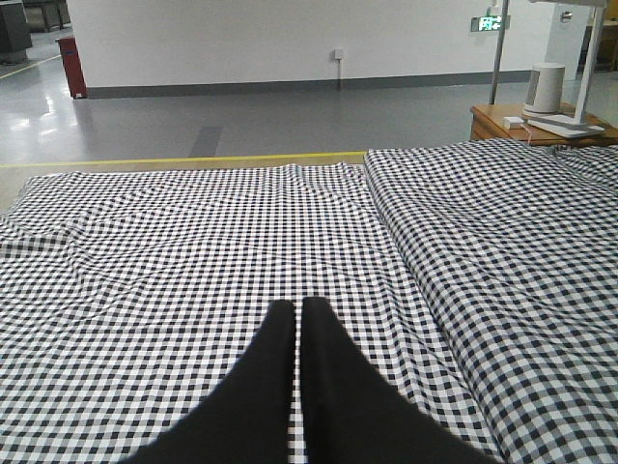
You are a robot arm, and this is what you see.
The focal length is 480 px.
1. Where along the depth axis is the white lamp at pixel 570,128, counting from the camera?
[a] 4.28 m [b] 1.68 m [c] 6.84 m [d] 2.68 m
b
2. Along its longest axis, how long is the white cylinder at pixel 544,99?
[a] 0.18 m [b] 0.05 m [c] 0.10 m
a
3. Estimate the distance from the camera to the white cylinder at pixel 544,99.
[a] 0.46 m [b] 1.83 m [c] 3.68 m [d] 0.91 m
b
